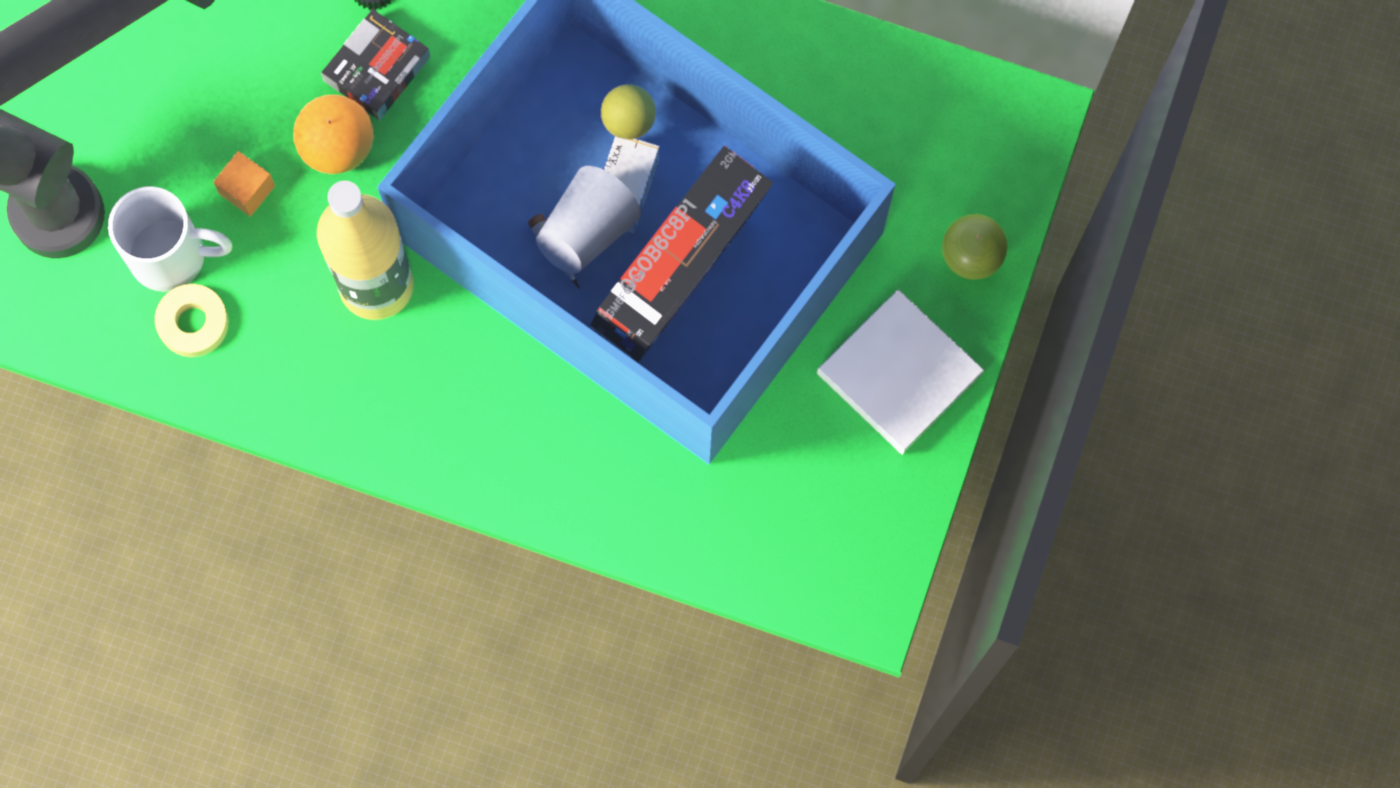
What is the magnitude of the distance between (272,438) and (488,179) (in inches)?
13.56

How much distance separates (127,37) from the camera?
3.062 meters

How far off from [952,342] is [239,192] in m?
0.734

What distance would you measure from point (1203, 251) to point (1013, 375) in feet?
0.977

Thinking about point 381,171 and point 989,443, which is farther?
point 989,443

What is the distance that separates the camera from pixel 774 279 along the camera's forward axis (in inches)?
118.36

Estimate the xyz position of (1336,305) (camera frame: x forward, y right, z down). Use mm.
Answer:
(3785, 814, -113)

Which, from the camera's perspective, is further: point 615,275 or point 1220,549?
point 1220,549

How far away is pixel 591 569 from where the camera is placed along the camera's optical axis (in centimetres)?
295.5

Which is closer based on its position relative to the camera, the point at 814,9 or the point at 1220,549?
the point at 814,9

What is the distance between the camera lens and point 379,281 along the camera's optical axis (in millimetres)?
2869

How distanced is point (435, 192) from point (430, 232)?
151mm

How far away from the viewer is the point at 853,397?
2960mm

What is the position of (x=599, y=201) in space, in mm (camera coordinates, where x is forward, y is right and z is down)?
(2898, -98, -189)

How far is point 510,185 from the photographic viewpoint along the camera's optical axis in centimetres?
302.6

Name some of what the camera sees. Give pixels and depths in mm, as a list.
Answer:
- box (376, 64): 3028 mm

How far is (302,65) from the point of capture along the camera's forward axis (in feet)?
10.030

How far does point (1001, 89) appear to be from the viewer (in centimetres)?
305.8
